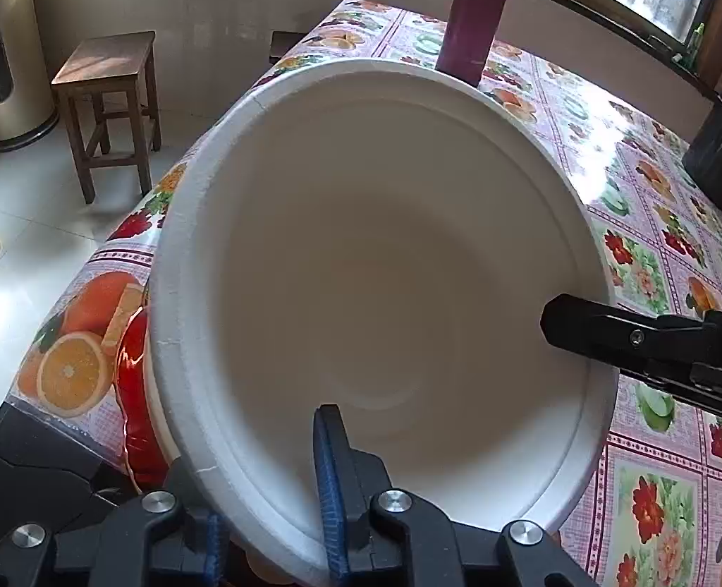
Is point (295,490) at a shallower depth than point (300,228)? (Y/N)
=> Y
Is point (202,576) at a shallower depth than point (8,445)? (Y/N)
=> Y
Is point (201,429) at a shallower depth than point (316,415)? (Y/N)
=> Y
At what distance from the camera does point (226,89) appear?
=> Approx. 1518 mm
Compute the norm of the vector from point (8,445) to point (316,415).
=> Approx. 160 mm
